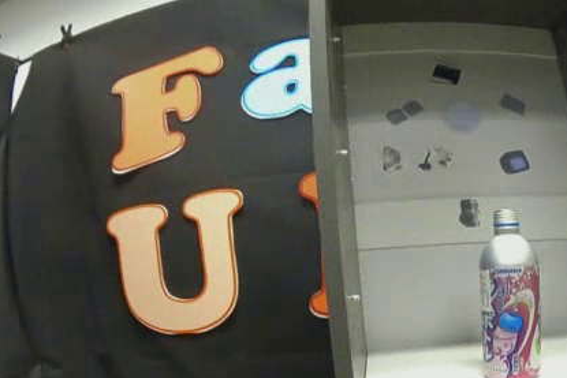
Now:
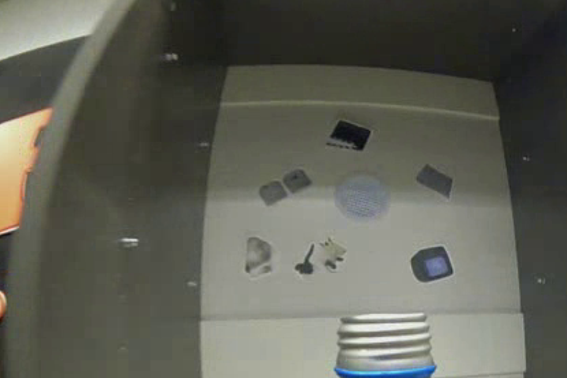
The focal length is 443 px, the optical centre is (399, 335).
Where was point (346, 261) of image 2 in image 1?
[453, 161]
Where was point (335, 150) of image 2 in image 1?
[437, 85]
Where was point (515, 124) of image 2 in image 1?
out of view
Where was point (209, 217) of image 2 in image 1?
[352, 134]
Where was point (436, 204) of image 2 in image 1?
[514, 120]
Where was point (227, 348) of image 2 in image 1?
[374, 222]
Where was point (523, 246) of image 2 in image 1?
out of view
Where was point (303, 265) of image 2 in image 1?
[424, 164]
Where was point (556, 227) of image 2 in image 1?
out of view
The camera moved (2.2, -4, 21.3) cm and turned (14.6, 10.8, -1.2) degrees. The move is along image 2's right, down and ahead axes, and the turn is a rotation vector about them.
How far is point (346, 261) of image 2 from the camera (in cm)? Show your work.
Match in image 1: (453, 161)
Lens distortion: too large to triangulate
Depth ≈ 47.6 cm
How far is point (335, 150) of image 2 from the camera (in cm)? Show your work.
Match in image 1: (437, 85)
Lens distortion: too large to triangulate
Depth ≈ 48.1 cm
